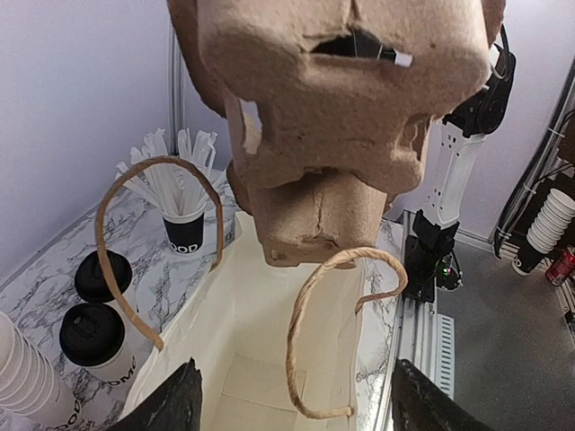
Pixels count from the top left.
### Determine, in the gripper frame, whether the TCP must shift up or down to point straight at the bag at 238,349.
Down

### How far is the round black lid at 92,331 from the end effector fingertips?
About 0.316 m

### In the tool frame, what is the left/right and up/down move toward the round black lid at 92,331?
Left 0.237 m, then down 0.150 m

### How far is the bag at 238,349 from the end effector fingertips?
About 0.362 m

